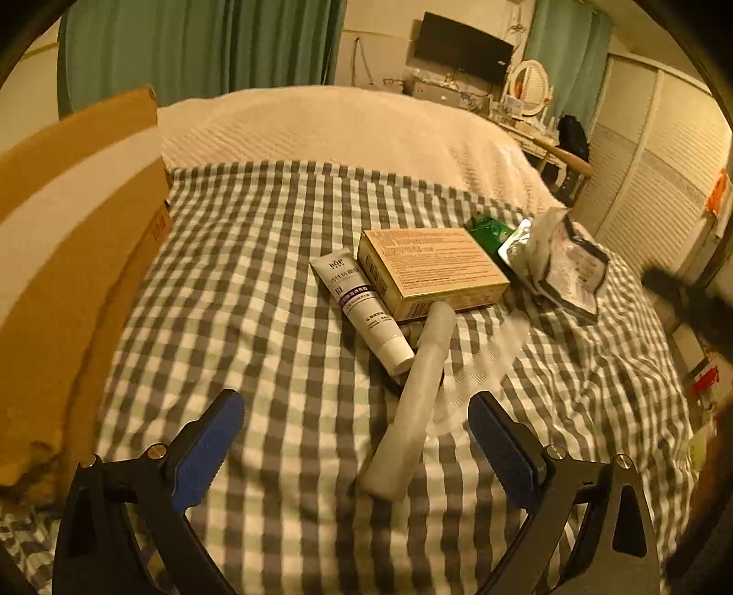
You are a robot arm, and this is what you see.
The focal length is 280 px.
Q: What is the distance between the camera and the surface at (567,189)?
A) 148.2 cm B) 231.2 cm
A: A)
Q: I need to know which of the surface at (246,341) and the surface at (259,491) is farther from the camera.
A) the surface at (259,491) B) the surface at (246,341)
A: B)
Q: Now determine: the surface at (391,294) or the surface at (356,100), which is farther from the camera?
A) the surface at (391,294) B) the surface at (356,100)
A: B)
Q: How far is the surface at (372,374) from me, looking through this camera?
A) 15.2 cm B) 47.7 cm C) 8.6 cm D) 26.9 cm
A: A)
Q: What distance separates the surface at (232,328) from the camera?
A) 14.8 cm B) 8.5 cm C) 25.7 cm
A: A)
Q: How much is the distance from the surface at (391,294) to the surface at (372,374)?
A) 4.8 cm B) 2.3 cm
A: A)
